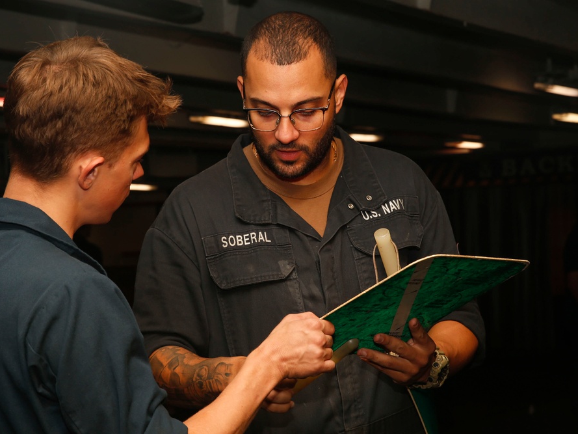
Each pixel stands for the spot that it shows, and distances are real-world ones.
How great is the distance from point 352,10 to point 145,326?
3.23m

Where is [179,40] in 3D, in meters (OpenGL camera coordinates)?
(-0.67, 1.08, -4.16)

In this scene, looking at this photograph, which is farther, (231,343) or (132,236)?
(132,236)

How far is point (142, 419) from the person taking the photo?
106 centimetres

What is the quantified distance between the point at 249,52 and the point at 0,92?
236 cm

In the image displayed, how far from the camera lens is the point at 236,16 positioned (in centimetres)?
385

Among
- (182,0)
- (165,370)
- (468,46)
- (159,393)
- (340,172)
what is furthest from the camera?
(468,46)

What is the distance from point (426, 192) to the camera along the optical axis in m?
1.98

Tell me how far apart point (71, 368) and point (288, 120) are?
0.93m

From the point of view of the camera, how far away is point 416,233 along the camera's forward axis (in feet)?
6.19

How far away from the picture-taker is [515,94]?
223 inches

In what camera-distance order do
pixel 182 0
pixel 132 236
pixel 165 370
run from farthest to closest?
pixel 132 236
pixel 182 0
pixel 165 370

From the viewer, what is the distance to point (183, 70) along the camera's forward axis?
166 inches

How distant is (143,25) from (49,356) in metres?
2.90

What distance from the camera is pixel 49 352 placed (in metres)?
1.01

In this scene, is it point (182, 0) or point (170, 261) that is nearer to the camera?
point (170, 261)

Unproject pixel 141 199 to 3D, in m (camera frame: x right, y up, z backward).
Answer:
(-0.91, 0.11, -4.22)

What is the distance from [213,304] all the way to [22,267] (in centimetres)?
78

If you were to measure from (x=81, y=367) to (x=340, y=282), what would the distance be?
911mm

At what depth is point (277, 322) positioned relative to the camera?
1.75m

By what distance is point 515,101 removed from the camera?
5976 millimetres

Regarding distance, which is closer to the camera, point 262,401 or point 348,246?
point 262,401

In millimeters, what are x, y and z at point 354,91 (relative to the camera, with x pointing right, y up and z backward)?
(493, 943, -5115)
